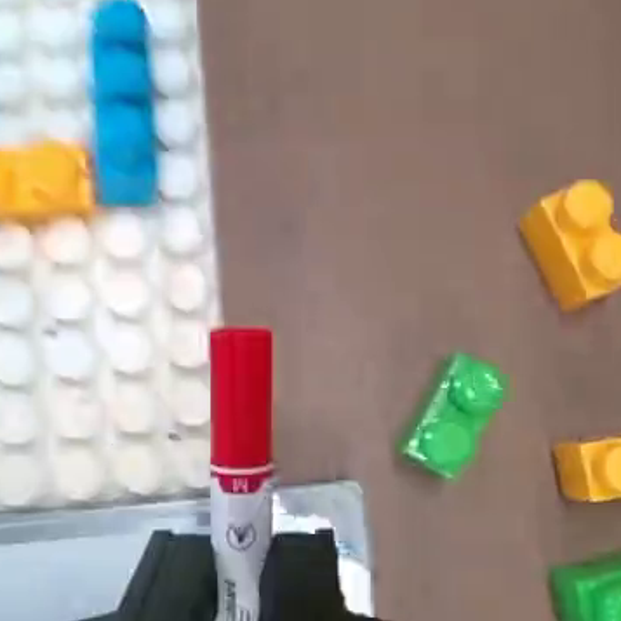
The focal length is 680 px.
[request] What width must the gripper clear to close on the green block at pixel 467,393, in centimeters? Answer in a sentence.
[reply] The green block at pixel 467,393 has a width of 3.2 centimeters.
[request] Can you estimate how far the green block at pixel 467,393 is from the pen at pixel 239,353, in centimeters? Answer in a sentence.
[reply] The Euclidean distance from the pen at pixel 239,353 to the green block at pixel 467,393 measures 23.5 centimeters.
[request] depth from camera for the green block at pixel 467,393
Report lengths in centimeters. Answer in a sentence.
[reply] The range from the camera to the green block at pixel 467,393 is 34.0 centimeters.
